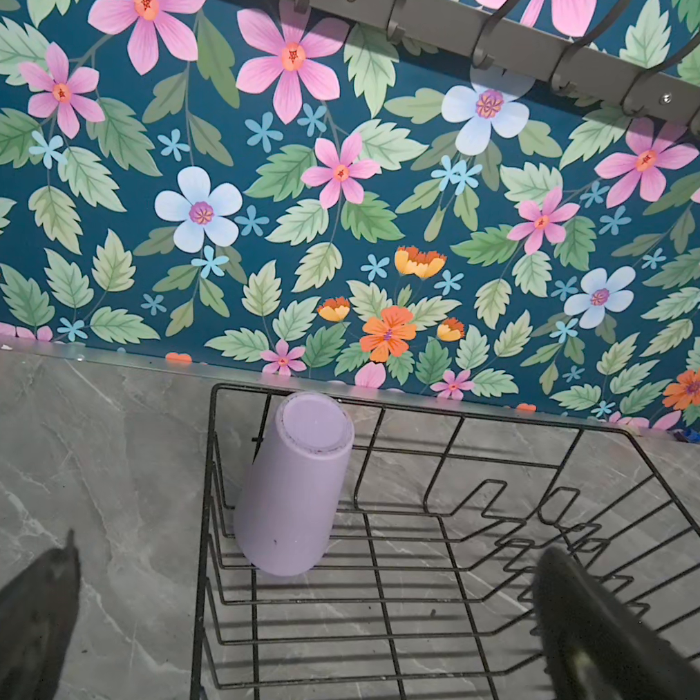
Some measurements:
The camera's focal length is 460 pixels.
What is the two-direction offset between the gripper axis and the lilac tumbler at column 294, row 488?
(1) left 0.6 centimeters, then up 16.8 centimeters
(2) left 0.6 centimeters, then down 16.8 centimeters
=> 2
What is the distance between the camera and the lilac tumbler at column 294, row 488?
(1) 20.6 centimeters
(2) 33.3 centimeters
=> 2
